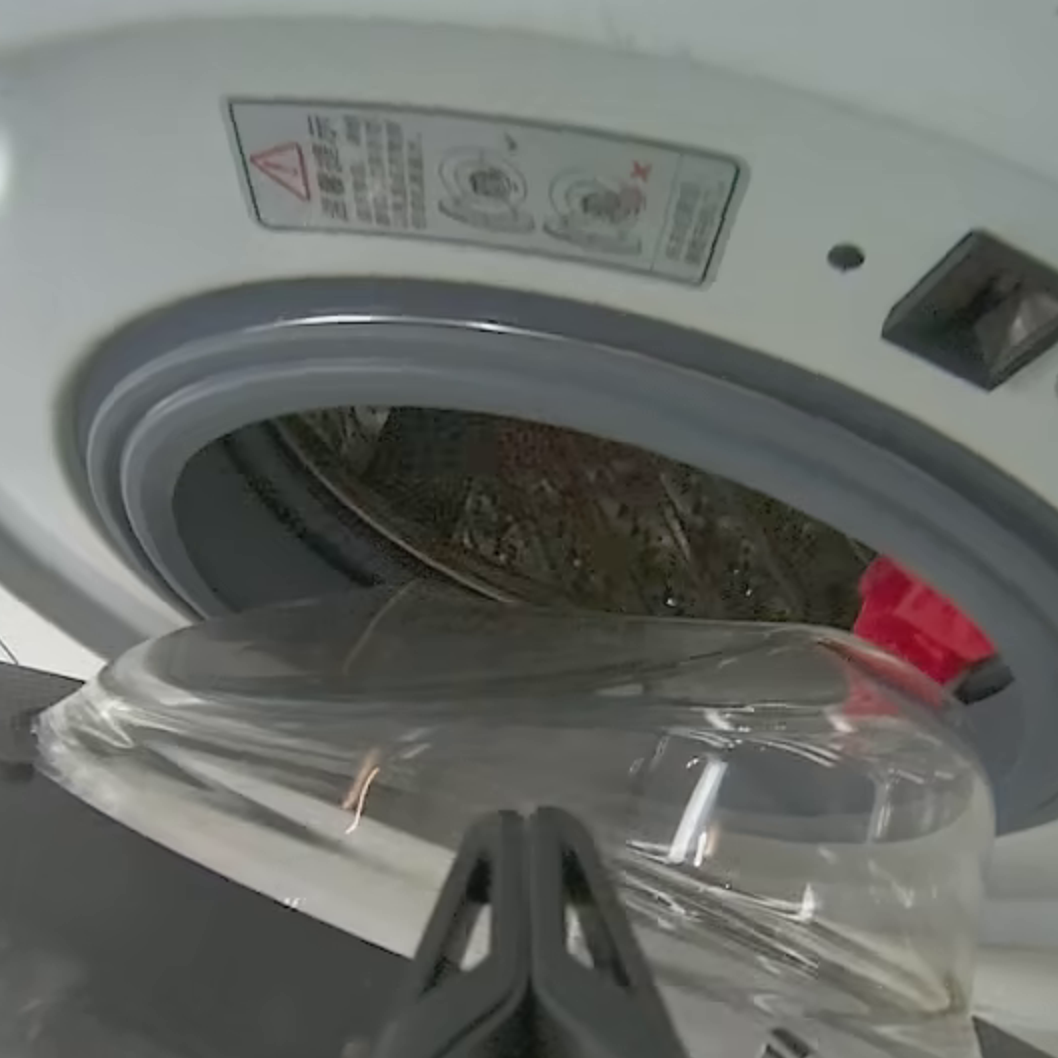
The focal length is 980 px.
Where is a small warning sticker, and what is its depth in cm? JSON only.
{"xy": [511, 185], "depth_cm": 13.3}
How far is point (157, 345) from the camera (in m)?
0.20
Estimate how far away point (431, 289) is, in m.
0.16
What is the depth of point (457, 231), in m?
0.15
